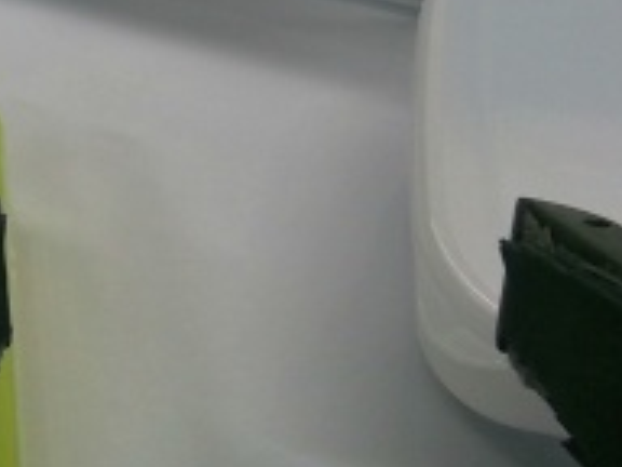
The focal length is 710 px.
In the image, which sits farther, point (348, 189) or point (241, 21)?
point (241, 21)

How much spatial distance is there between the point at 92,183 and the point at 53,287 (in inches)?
1.52

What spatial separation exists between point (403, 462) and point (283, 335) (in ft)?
0.15

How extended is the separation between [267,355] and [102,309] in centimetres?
5.1

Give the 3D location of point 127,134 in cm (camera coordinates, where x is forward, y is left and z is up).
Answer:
(23.6, 6.4, 3.4)

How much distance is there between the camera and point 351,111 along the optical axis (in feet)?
0.78

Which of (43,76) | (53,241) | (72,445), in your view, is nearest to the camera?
(72,445)

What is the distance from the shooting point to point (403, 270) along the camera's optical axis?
207 mm

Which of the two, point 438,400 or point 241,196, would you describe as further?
point 241,196

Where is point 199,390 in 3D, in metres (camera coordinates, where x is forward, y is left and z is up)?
(0.192, 0.031, -0.043)

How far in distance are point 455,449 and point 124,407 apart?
86 millimetres

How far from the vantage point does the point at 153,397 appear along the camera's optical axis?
0.19 m

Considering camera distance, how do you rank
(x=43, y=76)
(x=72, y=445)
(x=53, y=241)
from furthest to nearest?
(x=43, y=76)
(x=53, y=241)
(x=72, y=445)

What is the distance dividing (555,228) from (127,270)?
0.14 metres

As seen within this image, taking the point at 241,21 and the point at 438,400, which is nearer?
the point at 438,400

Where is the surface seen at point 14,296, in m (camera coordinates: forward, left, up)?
(0.208, 0.092, -0.020)

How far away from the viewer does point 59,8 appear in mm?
270

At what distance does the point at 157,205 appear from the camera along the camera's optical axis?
0.22m

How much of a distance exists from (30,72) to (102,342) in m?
0.12

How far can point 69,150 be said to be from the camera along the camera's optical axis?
9.23 inches

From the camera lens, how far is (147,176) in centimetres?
22.7

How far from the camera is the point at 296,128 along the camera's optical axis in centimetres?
23.4

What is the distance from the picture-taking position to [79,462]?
18.3cm
